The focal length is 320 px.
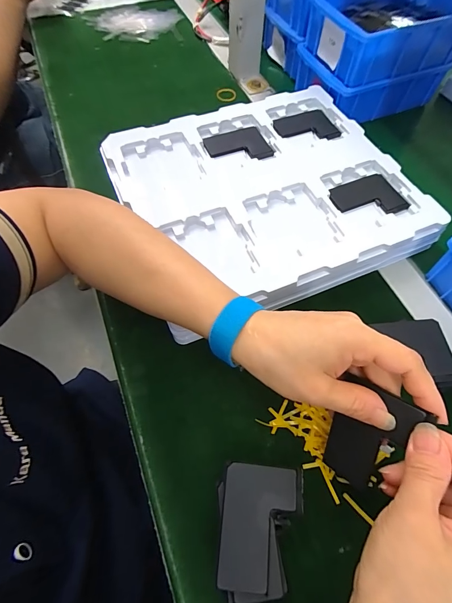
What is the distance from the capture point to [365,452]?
0.788 feet

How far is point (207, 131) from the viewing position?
0.425m

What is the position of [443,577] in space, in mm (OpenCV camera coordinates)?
(102, 130, 152)

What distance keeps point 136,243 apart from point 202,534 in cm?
23.1

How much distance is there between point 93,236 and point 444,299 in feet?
1.193

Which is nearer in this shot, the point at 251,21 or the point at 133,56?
the point at 251,21

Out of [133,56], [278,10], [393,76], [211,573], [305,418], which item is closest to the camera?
[211,573]

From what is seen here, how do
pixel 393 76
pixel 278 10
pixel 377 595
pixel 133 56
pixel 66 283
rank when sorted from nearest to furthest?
1. pixel 377 595
2. pixel 393 76
3. pixel 278 10
4. pixel 133 56
5. pixel 66 283

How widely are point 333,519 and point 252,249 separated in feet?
0.809

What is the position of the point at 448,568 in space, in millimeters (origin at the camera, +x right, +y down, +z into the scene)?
(105, 126, 153)

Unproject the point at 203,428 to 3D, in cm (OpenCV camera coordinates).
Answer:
(-1.9, 11.1, 28.1)

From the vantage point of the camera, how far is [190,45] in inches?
23.82

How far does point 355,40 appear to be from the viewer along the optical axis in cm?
39.2

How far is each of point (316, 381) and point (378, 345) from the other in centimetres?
4.3

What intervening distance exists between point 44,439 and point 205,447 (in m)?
0.131

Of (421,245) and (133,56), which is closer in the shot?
(421,245)

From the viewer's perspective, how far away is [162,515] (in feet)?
0.836

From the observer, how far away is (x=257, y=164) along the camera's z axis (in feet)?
1.312

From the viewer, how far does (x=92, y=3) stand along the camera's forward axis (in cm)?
67.5

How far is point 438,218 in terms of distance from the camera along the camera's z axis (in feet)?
1.149

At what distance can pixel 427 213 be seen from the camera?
35.5 centimetres

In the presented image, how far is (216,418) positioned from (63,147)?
16.63 inches

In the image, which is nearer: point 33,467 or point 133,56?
point 33,467
